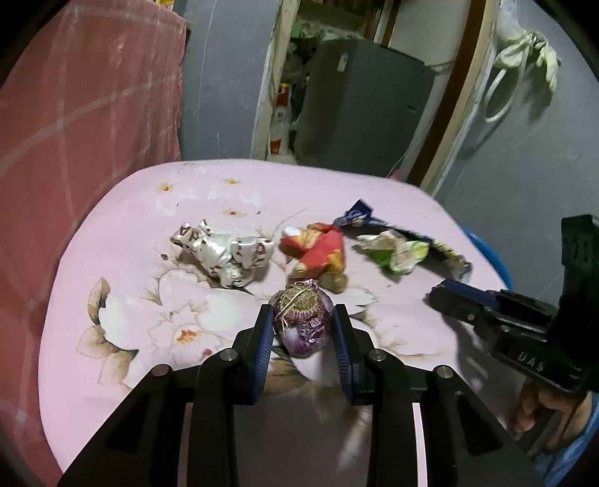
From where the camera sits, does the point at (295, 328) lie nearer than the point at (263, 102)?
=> Yes
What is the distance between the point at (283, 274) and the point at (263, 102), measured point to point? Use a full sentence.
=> The distance from the point at (283, 274) to the point at (263, 102) is 55.4 centimeters.
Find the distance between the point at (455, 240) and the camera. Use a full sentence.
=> Relative to the camera, the point at (455, 240) sits at a depth of 23.9 centimeters.
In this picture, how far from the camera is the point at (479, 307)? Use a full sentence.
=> Looking through the camera, the point at (479, 307) is about 11.9 centimeters away.
